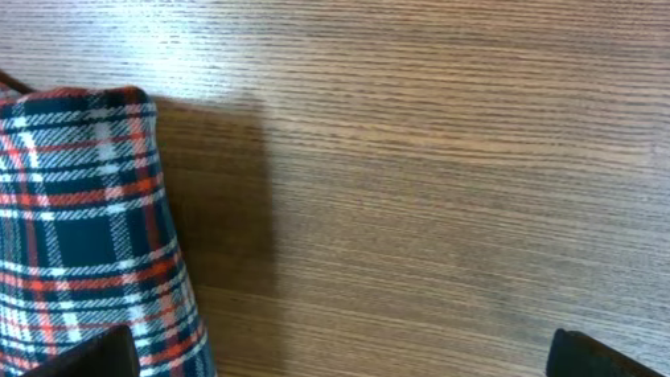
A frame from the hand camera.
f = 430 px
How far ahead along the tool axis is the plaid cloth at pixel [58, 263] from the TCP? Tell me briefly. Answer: Roughly 0.068 meters ahead of the tips.
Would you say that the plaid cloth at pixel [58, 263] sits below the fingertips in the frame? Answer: No.
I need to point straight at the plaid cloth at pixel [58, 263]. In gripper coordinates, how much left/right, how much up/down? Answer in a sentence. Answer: The gripper should go 0.116 meters to the left and 0.024 meters down.
